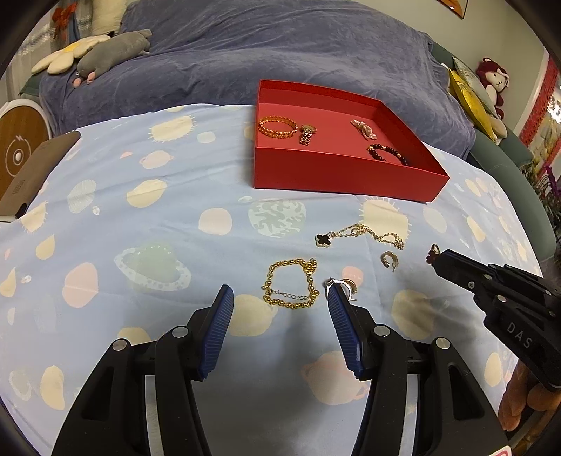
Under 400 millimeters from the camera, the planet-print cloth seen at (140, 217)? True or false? true
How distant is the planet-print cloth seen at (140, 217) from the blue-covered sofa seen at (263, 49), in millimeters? around 977 millimeters
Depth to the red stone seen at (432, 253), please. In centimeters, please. around 14.4 centimeters
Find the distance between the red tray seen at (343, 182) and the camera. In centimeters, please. around 21.4 centimeters
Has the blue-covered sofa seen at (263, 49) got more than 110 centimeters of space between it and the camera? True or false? false
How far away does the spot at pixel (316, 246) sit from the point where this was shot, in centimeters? around 18.7 centimeters
